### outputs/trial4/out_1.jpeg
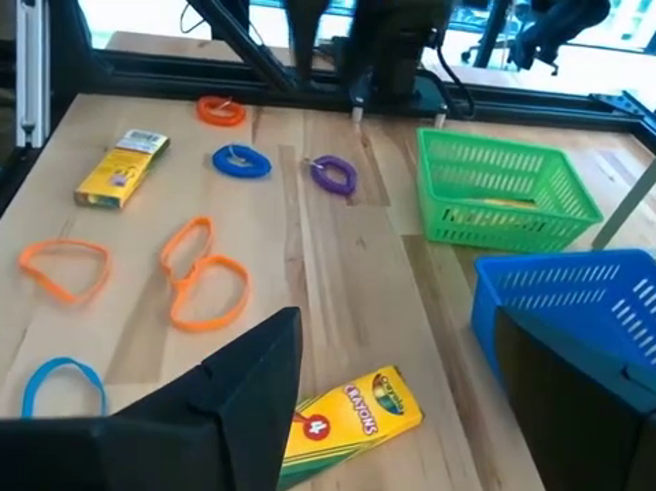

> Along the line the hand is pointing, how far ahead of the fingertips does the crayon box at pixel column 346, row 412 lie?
About 110 millimeters, forward only.
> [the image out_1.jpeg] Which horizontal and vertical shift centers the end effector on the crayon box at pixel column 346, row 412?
Roughly 22 millimeters left and 125 millimeters down.
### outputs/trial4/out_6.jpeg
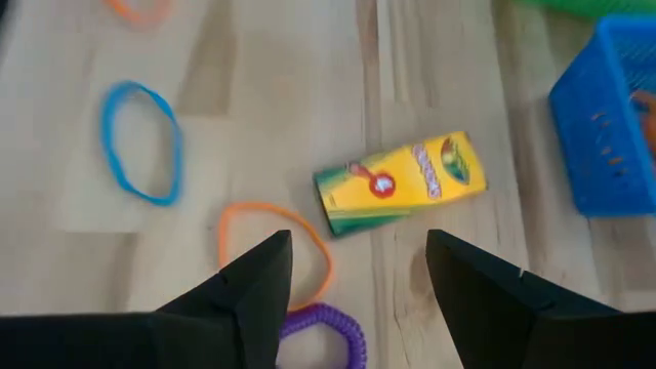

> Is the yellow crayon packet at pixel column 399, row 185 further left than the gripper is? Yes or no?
No
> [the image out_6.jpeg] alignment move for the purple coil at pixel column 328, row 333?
Jog 14 millimeters left and 77 millimeters down.
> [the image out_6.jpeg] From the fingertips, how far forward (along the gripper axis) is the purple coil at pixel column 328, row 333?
Roughly 37 millimeters.
